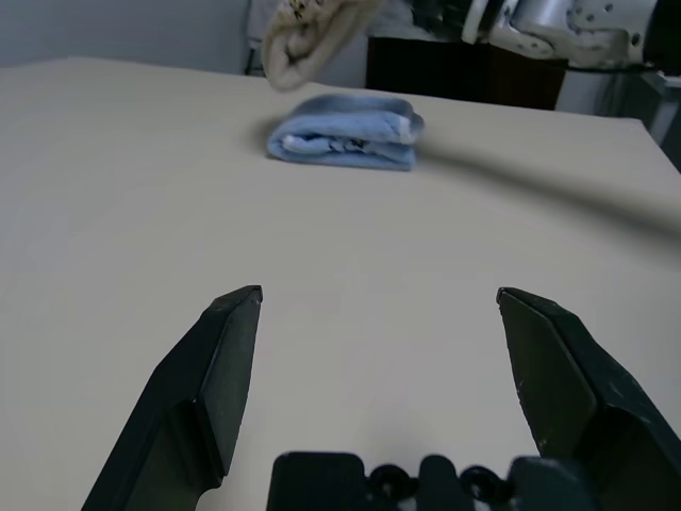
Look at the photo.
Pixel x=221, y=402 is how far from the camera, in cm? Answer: roughly 8.7 centimeters
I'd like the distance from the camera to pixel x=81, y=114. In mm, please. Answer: roughly 604 millimeters
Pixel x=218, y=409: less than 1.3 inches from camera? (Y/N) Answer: N
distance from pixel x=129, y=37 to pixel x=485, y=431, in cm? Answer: roughly 138.7 centimeters
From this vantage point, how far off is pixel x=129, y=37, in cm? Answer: roughly 118.1 centimeters
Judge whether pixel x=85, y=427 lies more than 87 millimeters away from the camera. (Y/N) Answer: Y
